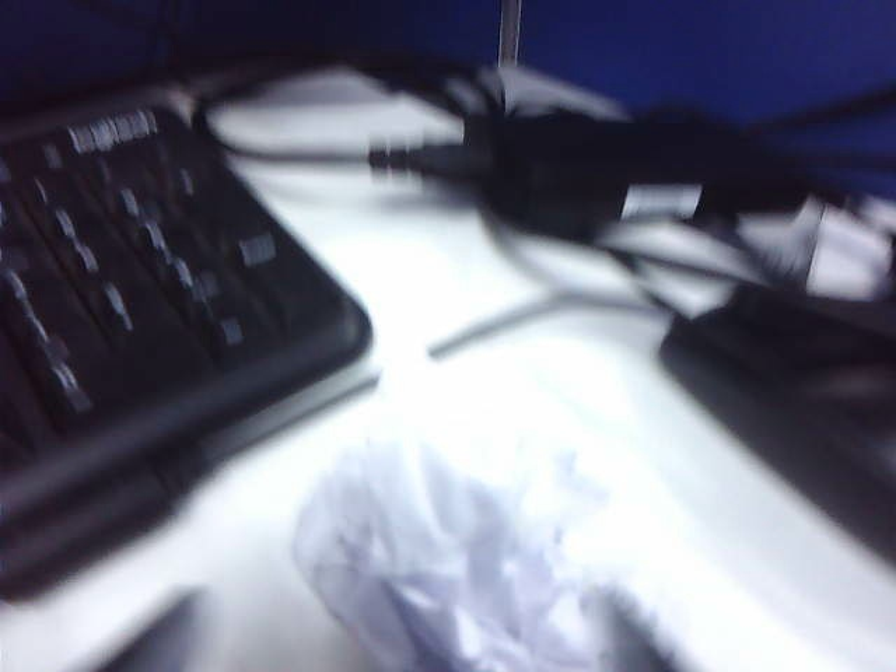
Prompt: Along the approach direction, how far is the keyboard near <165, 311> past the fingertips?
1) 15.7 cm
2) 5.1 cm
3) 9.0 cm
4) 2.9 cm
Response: 3

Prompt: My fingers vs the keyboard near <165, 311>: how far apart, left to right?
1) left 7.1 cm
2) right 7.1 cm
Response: 1

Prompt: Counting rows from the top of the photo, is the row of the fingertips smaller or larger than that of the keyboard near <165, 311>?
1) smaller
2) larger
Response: 2

